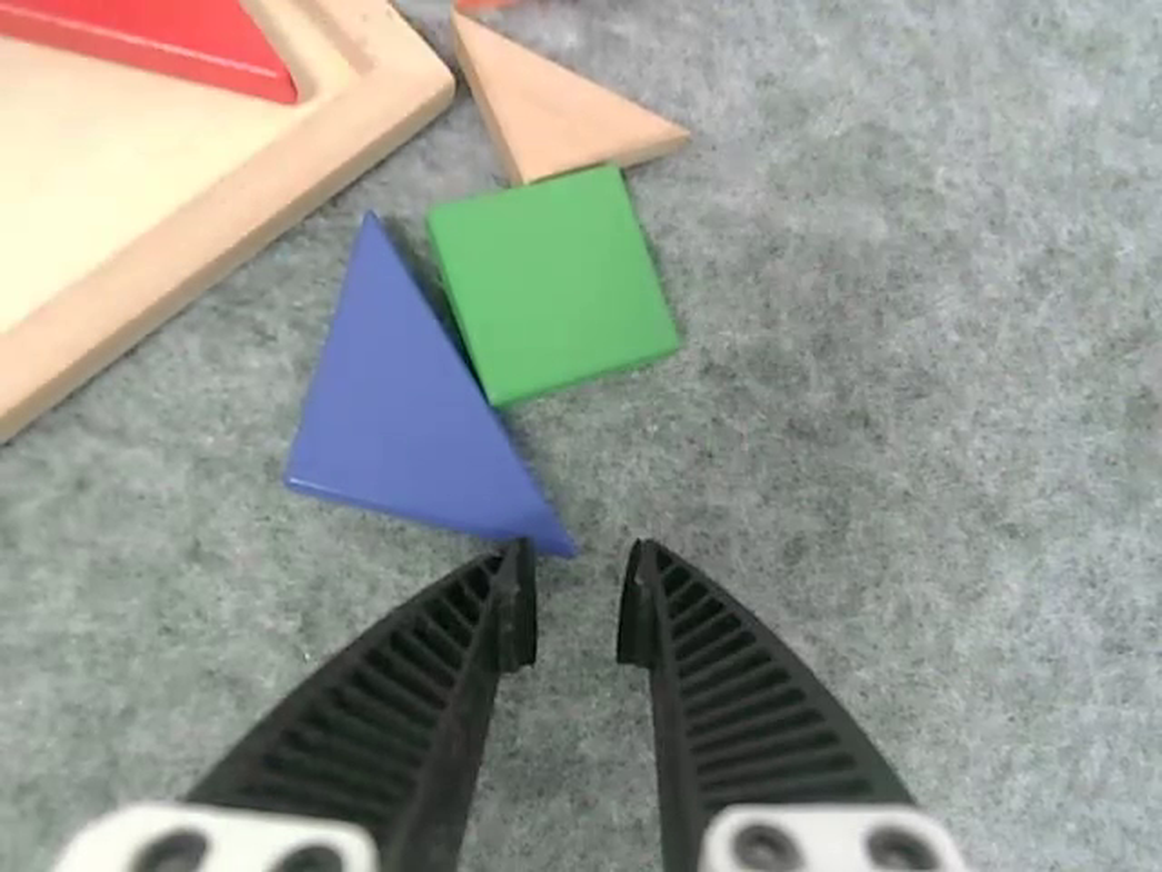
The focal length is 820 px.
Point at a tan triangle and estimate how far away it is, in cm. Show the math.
Location: (554, 118)
Edges: (515, 184), (573, 71)
Size in pixels = sqrt((573 - 515)^2 + (184 - 71)^2) = 127 px
True size ≈ 2.4 cm
Depth = focal length * true size / size in pixels = 820 * 2.4 / 127 = 15.5 cm
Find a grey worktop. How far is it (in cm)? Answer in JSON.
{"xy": [908, 364], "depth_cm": 16.8}
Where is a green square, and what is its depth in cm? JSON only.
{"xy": [549, 277], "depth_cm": 14.3}
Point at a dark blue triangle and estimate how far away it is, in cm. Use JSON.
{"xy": [402, 418], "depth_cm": 13.5}
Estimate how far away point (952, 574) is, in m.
0.164
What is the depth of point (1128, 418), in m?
0.179
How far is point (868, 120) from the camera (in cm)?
17.2
